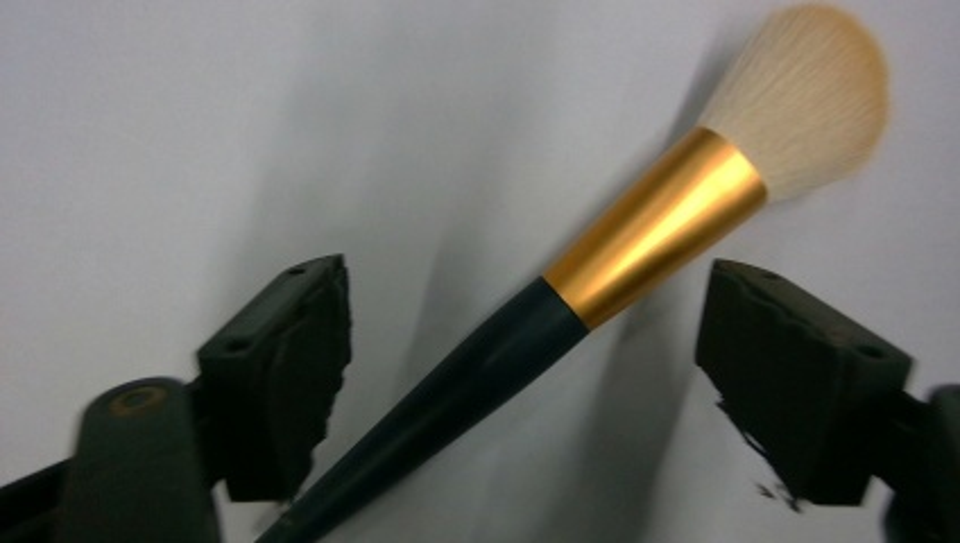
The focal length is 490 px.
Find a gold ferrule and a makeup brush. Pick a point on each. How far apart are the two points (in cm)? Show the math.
Gold ferrule: pixel (698, 195), depth ≈ 9.9 cm
Makeup brush: pixel (789, 130), depth ≈ 9.3 cm
Difference across the image ≈ 1.9 cm
Depth difference = 9.9 - 9.3 = 0.6 cm
Total distance = sqrt(difference across the image^2 + depth difference^2) = sqrt(1.9^2 + 0.6^2) = 2.0 cm
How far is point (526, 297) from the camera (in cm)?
10.6
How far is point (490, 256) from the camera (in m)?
0.122
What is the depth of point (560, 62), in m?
0.121
